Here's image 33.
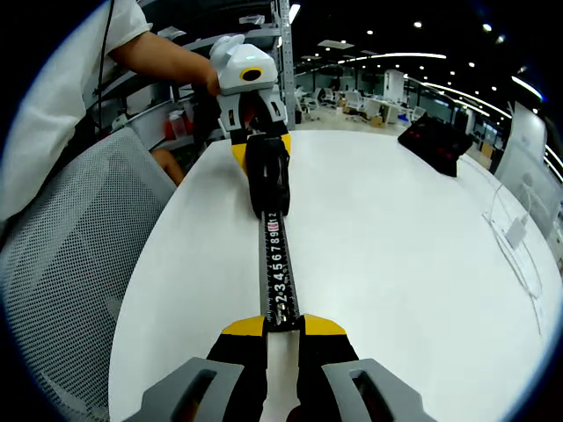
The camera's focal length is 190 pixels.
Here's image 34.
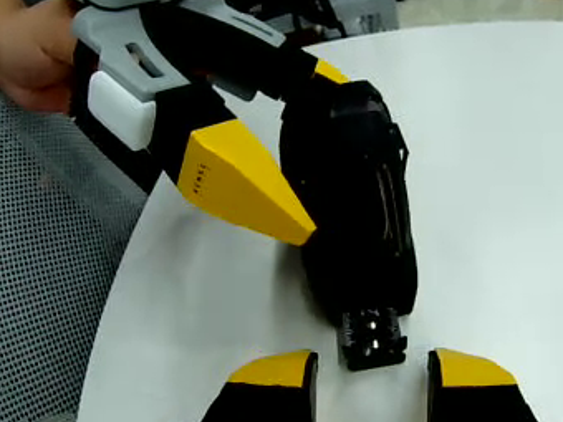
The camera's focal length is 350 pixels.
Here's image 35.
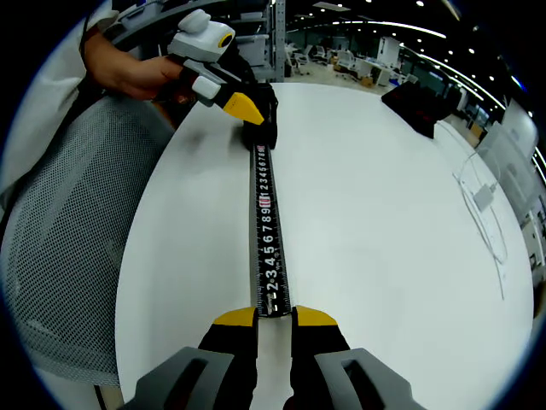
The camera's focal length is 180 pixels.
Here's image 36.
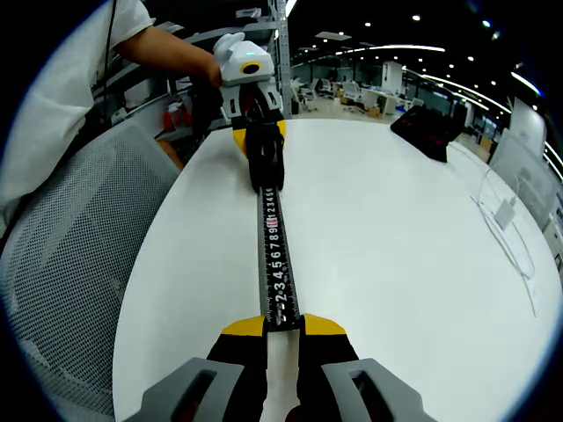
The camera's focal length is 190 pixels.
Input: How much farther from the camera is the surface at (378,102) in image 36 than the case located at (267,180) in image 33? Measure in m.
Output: 2.786 metres
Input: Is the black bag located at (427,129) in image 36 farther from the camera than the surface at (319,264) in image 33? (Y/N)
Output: Y
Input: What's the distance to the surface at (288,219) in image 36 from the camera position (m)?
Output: 0.202 metres
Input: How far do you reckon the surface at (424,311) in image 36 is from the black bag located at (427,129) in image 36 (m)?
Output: 0.505 metres
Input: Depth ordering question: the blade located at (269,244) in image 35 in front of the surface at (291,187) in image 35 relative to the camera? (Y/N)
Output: Y
